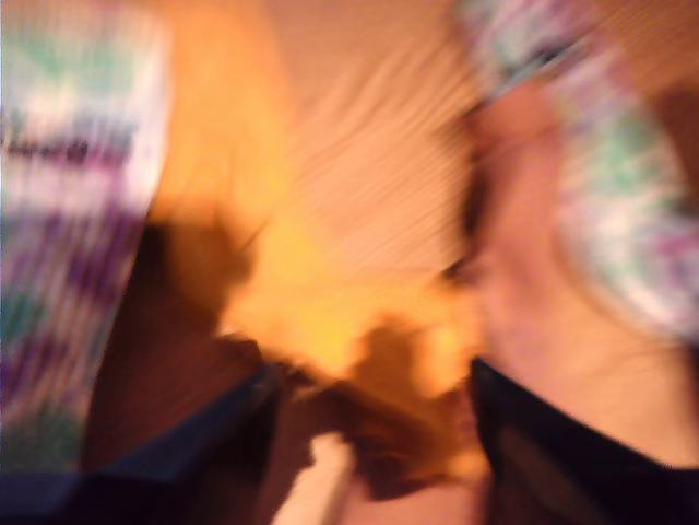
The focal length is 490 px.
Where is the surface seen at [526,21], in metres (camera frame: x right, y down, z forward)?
(0.082, -0.119, 0.239)

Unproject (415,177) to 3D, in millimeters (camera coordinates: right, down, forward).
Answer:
(24, -37, 200)

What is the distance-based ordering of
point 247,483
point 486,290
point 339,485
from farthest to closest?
point 486,290
point 339,485
point 247,483

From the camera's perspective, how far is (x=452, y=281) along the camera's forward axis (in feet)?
0.641

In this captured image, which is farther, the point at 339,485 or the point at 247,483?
the point at 339,485

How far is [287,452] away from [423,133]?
134 millimetres

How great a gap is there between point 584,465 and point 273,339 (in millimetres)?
110

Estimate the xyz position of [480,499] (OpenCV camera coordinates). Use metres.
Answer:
(0.045, 0.084, 0.182)

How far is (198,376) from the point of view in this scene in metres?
0.158

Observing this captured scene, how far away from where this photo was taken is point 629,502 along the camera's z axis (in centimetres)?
6.5

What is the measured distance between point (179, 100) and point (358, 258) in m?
0.084

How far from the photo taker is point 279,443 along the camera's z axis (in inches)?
6.39

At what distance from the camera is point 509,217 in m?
0.204

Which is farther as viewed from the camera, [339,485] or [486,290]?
[486,290]

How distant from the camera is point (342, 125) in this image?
19.4cm

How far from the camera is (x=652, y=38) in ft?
0.886

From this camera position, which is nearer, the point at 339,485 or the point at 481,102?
the point at 339,485

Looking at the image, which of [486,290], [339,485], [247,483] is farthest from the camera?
[486,290]

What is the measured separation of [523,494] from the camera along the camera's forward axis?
9.9 centimetres

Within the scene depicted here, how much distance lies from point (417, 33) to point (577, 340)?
14.9 cm

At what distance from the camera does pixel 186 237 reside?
16.5 cm
